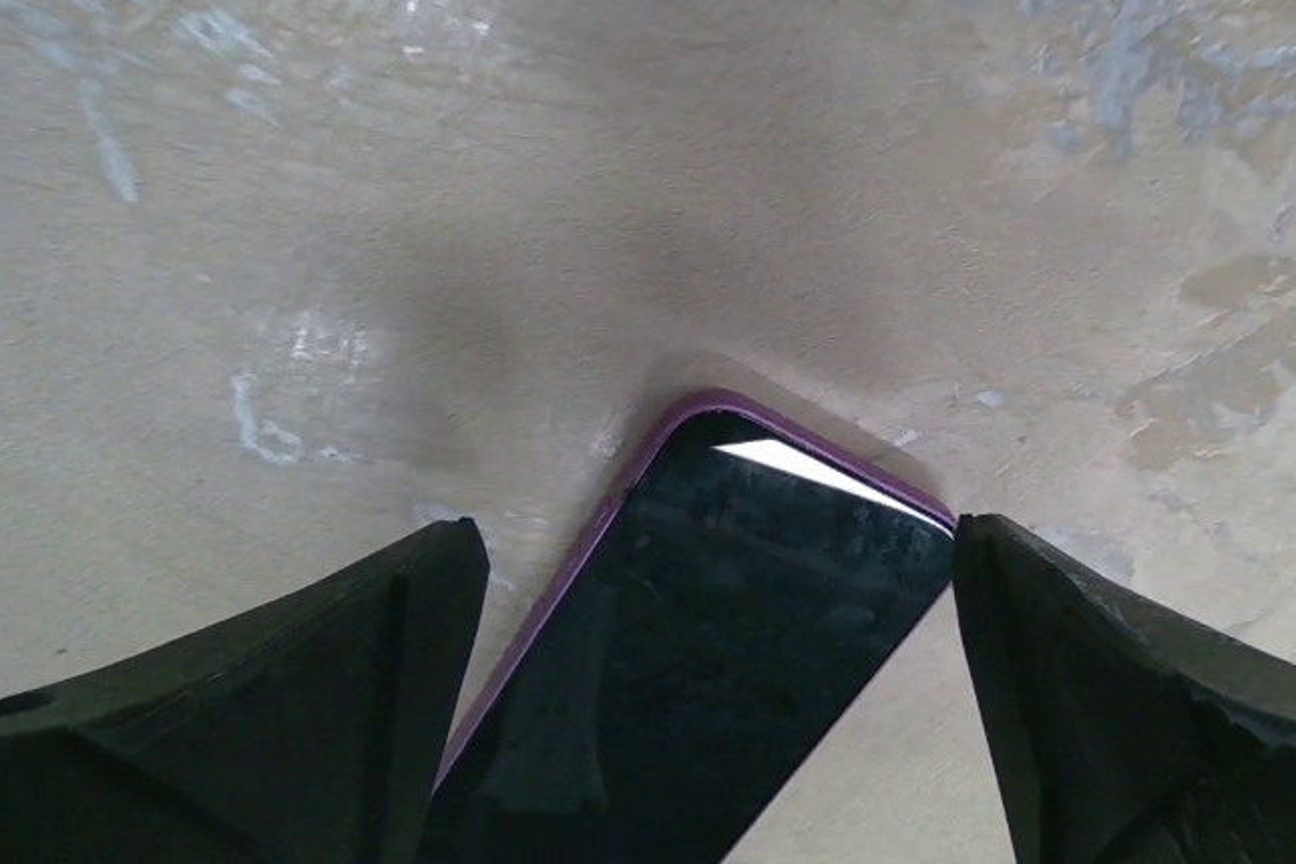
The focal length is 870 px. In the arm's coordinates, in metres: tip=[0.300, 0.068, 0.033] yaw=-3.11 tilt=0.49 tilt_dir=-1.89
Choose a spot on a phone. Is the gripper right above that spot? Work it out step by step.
Phone: at (750, 581)
Where the gripper would land: (709, 491)
Error right in the picture ≈ 0.007 m
Error up in the picture ≈ -0.022 m
Picture right, in the arm's axes = (cos(yaw), sin(yaw)) = (cos(-3.11), sin(-3.11)) = (-1.000, -0.032)
Picture up, in the arm's axes = (-sin(yaw), cos(yaw)) = (0.032, -1.000)
Move = error right × picture right + error up × picture up = 0.007 × (-1.000, -0.032) + (-0.022) × (0.032, -1.000) = (-0.008, 0.022) m
Target = tip + move = (0.300, 0.068) + (-0.008, 0.022) = (0.292, 0.090) m
Distance to move = √((-0.008)² + 0.022²) = 0.023 m
Lined up (within 0.02 m)? 0.023 ≥ 0.02, so no
